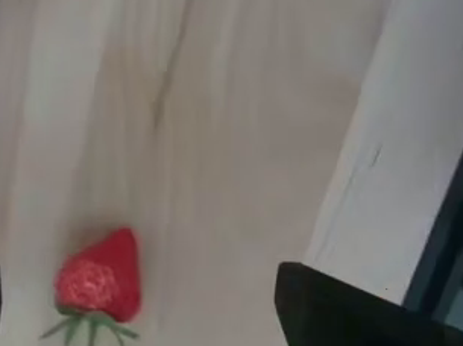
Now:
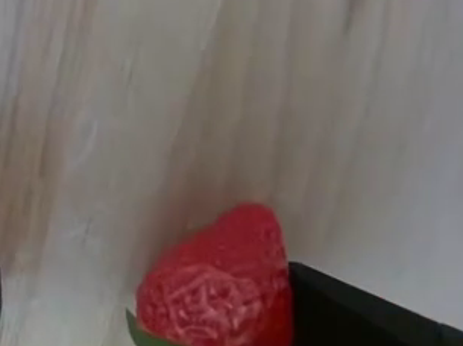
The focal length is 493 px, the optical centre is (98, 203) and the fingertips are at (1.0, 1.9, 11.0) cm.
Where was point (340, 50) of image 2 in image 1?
[154, 138]
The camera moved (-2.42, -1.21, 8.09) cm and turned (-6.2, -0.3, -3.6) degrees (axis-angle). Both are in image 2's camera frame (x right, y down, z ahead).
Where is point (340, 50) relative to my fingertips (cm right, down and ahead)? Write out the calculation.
Match in image 1: (154, 138)
Lens distortion: small
With the camera's turn undone = (154, 138) rotated by (6.2, 0.3, 3.6) degrees = (164, 87)
Parallax in x = 164 - 340 = -176 px
Pixels from centre = 164 - 98 = 66 px
Depth = (focal length * move right - pixels from centre * move ahead) / parallax = (493 * (-2.42) - 66 * 8.09) / (-176) = (-1193.06 - 533.94) / (-176) = -1727 / (-176) = 9.8 cm
Right of the camera = (x - centre x) * depth / focal length = (340 - 98) * 9.8 / 493 = 4.8 cm
Down from the camera = (y - centre y) * depth / focal length = (50 - 203) * 9.8 / 493 = -3.0 cm
From the fingertips = (right, down, depth) - fingertips = (4.8, -3.0, 9.8) - (1.0, 1.9, 11.0) = (3.8, -4.9, -1.2) cm
Would the fingertips close on that exact spot? no
